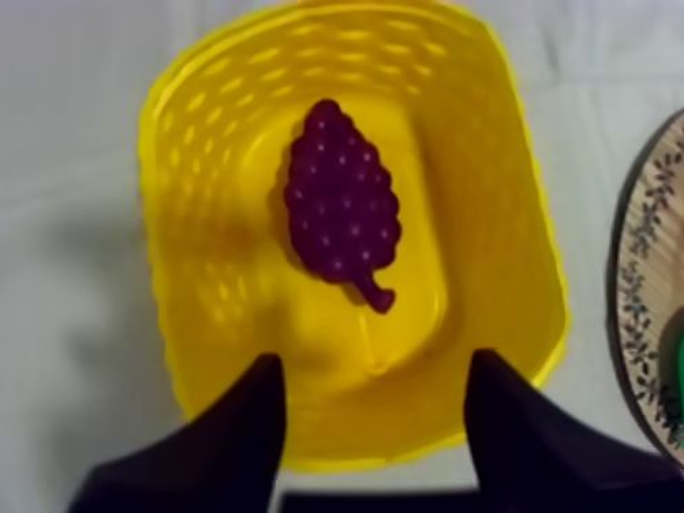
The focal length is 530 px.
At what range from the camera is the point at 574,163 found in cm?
34.4

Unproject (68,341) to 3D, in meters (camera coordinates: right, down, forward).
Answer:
(-0.210, 0.065, 0.363)

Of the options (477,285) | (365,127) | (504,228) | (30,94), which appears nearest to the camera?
(504,228)

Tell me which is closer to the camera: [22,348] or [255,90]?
[255,90]

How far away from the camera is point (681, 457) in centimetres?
30.9

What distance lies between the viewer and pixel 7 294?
37.0 centimetres

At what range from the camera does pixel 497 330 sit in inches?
11.65

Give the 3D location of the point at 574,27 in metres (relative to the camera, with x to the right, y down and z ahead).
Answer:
(0.176, -0.177, 0.349)

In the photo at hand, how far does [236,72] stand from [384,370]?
0.209m

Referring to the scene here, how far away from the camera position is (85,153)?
372 mm

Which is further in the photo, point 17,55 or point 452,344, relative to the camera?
point 17,55

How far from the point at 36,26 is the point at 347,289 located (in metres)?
0.365

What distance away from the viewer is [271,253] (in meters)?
0.353

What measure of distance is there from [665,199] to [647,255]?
0.045m

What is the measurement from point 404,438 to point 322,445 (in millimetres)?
41

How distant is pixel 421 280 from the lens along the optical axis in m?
0.347

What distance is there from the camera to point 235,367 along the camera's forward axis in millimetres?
298

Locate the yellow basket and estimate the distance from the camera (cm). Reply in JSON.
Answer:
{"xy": [522, 273], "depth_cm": 26.4}
